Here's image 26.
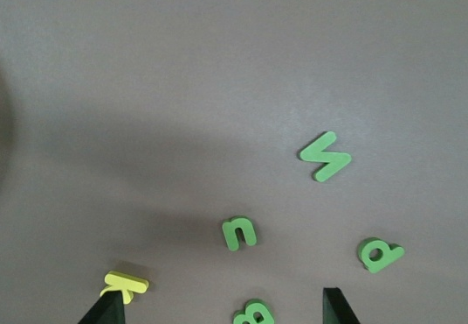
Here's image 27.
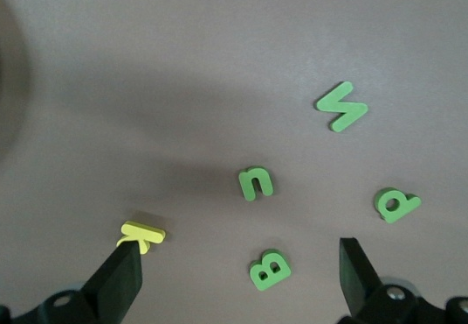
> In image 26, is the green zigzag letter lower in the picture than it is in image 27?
yes
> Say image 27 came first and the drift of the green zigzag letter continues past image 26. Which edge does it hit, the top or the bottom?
the bottom
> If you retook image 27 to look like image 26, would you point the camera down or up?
up
